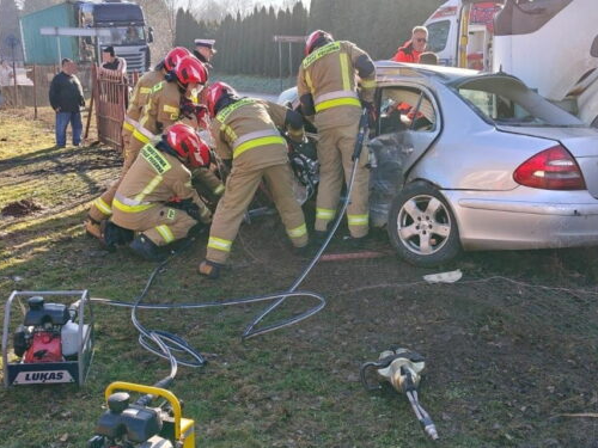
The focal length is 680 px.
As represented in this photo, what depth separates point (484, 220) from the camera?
4.75 metres

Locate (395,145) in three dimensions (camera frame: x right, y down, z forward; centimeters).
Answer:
(79, -65, 554)

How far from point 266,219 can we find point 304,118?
99 cm

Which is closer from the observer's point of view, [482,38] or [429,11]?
[482,38]

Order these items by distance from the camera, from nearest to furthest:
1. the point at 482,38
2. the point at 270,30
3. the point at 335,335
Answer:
1. the point at 335,335
2. the point at 482,38
3. the point at 270,30

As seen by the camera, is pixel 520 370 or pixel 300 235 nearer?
pixel 520 370

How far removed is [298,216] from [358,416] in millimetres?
2510

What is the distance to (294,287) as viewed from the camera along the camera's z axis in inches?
190

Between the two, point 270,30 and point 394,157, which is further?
point 270,30

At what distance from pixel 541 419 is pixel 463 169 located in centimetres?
215

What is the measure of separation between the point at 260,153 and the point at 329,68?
1.03 m

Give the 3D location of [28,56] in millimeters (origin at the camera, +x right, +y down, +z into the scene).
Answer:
(-14181, -8781, 36196)

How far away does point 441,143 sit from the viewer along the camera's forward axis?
5070mm

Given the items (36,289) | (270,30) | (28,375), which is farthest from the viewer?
(270,30)

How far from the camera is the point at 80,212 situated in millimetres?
7737

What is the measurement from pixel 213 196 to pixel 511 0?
3.70 m

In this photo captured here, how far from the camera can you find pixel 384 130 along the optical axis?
5.88m

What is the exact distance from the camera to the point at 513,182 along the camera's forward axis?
4.62 m

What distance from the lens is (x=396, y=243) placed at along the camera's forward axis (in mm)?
5253

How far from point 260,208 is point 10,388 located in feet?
10.3

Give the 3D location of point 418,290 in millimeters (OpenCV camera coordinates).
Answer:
(833, 468, 4706)

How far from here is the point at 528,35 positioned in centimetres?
681

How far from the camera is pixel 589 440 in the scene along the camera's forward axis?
9.90 feet
